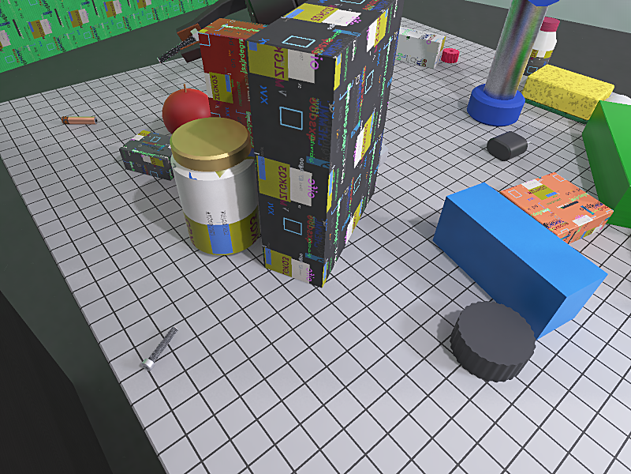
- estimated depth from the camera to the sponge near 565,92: 62.4 cm
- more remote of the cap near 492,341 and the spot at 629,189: the spot at 629,189
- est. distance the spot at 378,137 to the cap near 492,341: 21.7 cm
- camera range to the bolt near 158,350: 33.3 cm
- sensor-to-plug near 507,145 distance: 53.4 cm
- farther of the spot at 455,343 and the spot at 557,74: the spot at 557,74
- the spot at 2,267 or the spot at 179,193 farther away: the spot at 2,267
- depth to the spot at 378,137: 42.2 cm
